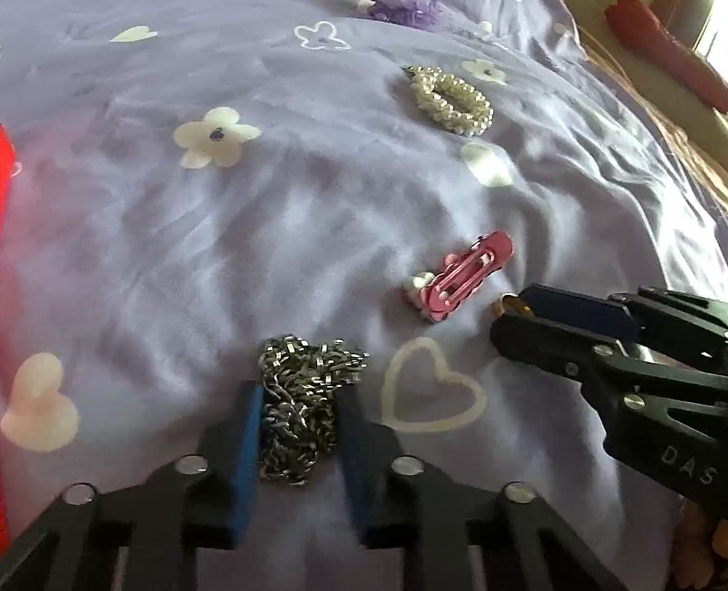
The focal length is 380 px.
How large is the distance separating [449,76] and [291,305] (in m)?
0.216

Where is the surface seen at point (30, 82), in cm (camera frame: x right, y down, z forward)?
(-22.0, -15.3, 15.2)

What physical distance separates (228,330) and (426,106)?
0.596ft

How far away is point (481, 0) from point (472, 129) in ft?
1.424

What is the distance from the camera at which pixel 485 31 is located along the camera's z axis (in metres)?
0.413

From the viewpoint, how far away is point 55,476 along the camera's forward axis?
80 mm

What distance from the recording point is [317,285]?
0.459 feet

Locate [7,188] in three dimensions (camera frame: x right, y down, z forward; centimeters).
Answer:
(-18.0, -5.8, 12.4)

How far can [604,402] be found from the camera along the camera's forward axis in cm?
9.9

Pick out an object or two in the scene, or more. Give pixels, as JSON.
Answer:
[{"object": "bunched silver chain", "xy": [306, 408]}]

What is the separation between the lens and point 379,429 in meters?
0.095

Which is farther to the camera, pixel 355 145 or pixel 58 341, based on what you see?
pixel 355 145

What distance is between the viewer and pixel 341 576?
0.289ft

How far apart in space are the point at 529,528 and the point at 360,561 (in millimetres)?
56

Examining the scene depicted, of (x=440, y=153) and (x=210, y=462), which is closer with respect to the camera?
(x=210, y=462)

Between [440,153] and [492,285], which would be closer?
[492,285]

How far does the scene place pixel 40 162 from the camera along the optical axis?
5.51 inches

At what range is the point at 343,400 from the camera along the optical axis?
0.109 meters
